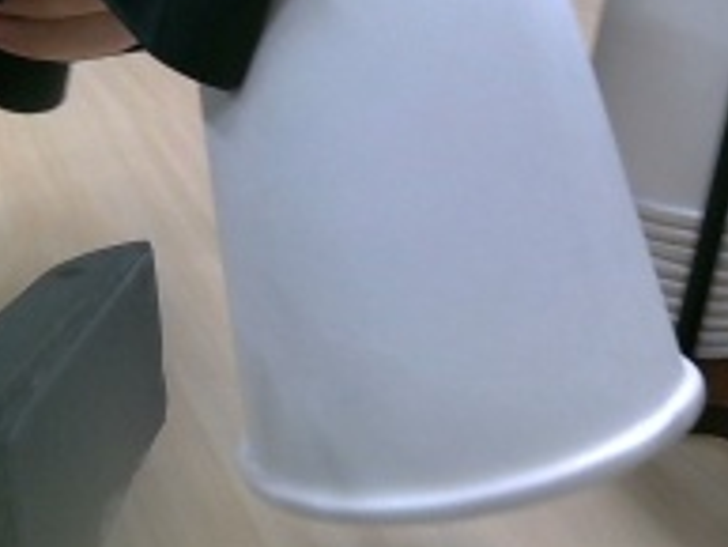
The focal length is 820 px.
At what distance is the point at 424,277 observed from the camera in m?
0.093

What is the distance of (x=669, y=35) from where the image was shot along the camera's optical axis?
18.5 centimetres

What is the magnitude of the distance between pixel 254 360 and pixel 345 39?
0.167ft

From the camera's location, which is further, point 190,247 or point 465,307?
point 190,247

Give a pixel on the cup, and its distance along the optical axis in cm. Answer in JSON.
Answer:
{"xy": [443, 160], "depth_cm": 9.1}

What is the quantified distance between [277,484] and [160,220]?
0.212m

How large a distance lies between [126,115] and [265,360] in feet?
1.039

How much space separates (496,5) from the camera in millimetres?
92

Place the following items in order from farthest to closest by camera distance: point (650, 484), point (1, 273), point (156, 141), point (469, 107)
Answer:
1. point (156, 141)
2. point (1, 273)
3. point (650, 484)
4. point (469, 107)

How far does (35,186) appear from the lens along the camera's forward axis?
343 mm

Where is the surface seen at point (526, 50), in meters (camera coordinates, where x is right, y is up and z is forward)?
(0.019, 0.026, 0.094)

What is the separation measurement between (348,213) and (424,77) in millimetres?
17

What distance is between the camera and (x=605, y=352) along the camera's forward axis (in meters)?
0.097

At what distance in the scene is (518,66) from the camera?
9.3 cm

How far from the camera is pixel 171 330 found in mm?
257

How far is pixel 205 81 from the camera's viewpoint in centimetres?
9.5

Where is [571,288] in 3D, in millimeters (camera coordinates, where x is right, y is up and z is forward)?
(25, -2, 96)

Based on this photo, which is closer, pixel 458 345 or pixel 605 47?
pixel 458 345
